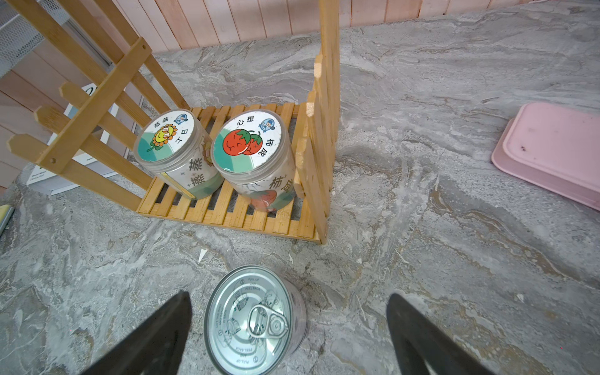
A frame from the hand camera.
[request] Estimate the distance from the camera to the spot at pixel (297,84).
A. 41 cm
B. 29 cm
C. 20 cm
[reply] A
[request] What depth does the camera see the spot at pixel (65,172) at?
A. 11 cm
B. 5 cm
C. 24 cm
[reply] C
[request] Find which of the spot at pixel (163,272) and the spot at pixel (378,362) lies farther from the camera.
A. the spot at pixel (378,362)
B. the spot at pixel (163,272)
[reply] B
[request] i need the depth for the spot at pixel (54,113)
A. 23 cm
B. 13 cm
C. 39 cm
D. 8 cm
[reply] A
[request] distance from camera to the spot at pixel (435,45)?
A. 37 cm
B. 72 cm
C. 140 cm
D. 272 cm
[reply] A
